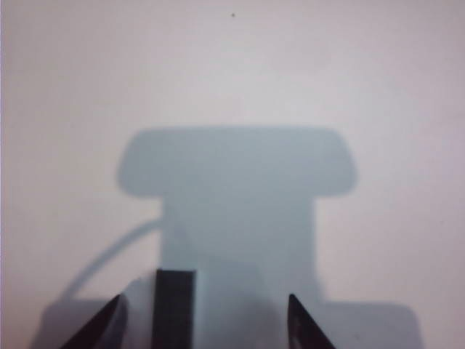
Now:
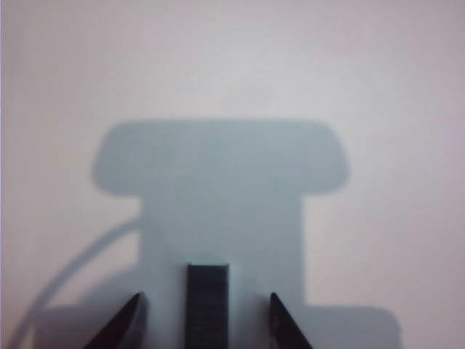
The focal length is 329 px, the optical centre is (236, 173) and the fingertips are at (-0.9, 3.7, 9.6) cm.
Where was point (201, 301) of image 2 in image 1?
[168, 303]
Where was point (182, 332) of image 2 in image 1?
[151, 333]
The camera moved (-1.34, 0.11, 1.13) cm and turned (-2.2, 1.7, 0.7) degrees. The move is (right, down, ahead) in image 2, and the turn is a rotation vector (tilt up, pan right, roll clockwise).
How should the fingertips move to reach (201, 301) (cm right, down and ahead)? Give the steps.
In image 1: (168, 303)
Lens distortion: small
Without the rotation = (168, 303) rotated by (2.2, -1.7, -0.7) degrees = (160, 290)
Parallax in x = 160 - 201 = -41 px
Pixels from centre = 160 - 236 = -76 px
Depth = (focal length * move right - pixels from centre * move ahead) / parallax = (329 * (-1.34) - (-76) * 1.13) / (-41) = (-440.86 - (-85.88)) / (-41) = -354.98 / (-41) = 8.7 cm
Right of the camera = (x - centre x) * depth / focal length = (201 - 236) * 8.7 / 329 = -0.9 cm
Down from the camera = (y - centre y) * depth / focal length = (301 - 173) * 8.7 / 329 = 3.4 cm
From the fingertips = (right, down, depth) - fingertips = (-0.9, 3.4, 8.7) - (-0.9, 3.7, 9.6) = (0.0, -0.3, -0.9) cm
Between the fingers? yes
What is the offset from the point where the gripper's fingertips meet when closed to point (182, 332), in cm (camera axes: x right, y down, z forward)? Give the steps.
In image 1: (151, 333)
Lens distortion: small
Without the rotation = (151, 333) rotated by (2.2, -1.7, -0.7) degrees = (144, 320)
Parallax in x = 144 - 182 = -38 px
Pixels from centre = 144 - 236 = -92 px
Depth = (focal length * move right - pixels from centre * move ahead) / parallax = (329 * (-1.34) - (-92) * 1.13) / (-38) = (-440.86 - (-103.96)) / (-38) = -336.9 / (-38) = 8.9 cm
Right of the camera = (x - centre x) * depth / focal length = (182 - 236) * 8.9 / 329 = -1.5 cm
Down from the camera = (y - centre y) * depth / focal length = (332 - 173) * 8.9 / 329 = 4.3 cm
From the fingertips = (right, down, depth) - fingertips = (-1.5, 4.3, 8.9) - (-0.9, 3.7, 9.6) = (-0.6, 0.6, -0.7) cm
Between the fingers? yes
